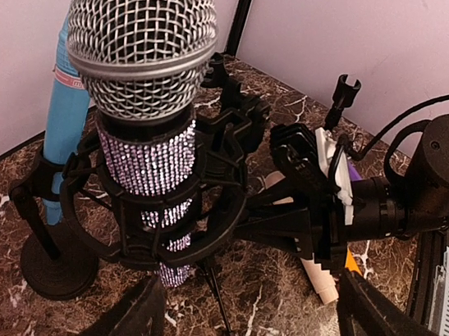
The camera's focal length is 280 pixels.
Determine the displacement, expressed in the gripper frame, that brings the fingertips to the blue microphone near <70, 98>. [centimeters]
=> 13.6 cm left, 4.1 cm up, 11.8 cm forward.
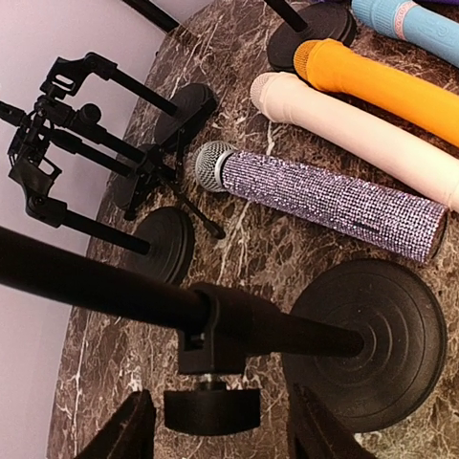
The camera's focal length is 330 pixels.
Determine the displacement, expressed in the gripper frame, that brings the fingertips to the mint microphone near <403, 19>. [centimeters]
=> 15.1 cm right, 16.4 cm up, 18.8 cm forward.
